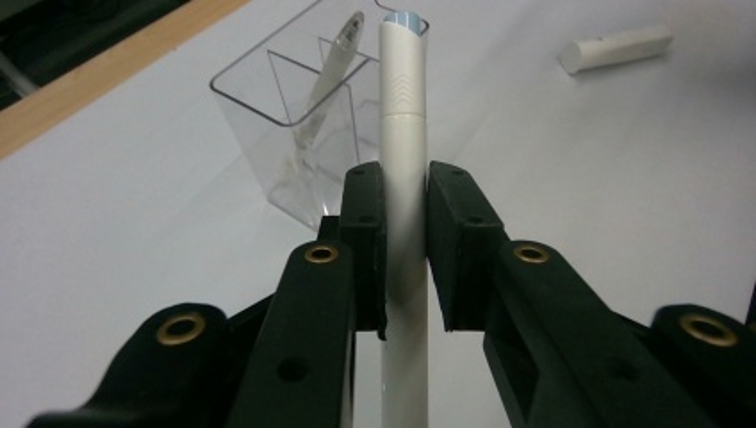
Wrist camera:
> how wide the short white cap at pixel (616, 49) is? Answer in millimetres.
Around 24 mm across.
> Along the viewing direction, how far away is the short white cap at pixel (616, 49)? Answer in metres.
0.323 m, roughly.
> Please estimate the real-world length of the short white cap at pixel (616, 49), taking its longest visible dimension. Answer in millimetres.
95 mm end to end.
